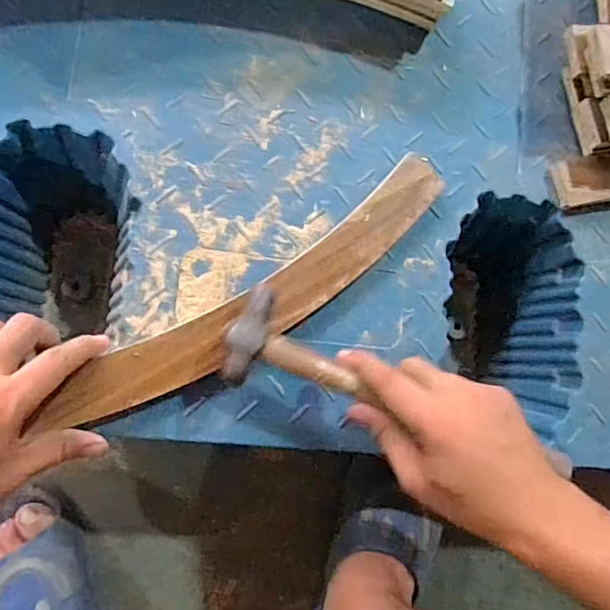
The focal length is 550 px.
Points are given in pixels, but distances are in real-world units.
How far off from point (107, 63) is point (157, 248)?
17.2cm

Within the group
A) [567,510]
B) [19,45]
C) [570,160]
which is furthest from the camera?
[570,160]

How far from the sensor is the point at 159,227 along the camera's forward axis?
1.495 feet

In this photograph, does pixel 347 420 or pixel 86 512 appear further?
pixel 86 512

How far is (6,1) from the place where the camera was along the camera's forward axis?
45.6 cm

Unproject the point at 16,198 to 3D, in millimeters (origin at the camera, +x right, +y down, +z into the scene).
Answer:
(-257, -95, 486)

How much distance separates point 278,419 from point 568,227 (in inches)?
13.06

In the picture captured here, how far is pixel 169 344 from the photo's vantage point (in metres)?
0.430

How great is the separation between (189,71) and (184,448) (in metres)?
0.369

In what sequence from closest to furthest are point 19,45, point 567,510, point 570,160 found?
point 567,510, point 19,45, point 570,160

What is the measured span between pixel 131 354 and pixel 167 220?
0.382ft

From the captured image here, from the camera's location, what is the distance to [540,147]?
0.528 metres

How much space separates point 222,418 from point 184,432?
0.032 m

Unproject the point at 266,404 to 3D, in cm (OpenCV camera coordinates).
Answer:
(-3.2, 8.3, 45.5)

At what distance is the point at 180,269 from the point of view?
0.456 meters

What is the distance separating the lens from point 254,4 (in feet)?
1.649

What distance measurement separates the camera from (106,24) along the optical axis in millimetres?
481

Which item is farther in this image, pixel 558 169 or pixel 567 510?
pixel 558 169

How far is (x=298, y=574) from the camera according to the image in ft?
1.873

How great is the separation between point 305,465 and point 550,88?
1.501 feet

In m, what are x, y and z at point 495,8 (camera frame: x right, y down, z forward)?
(0.189, -0.293, 0.540)

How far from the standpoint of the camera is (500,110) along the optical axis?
528 mm
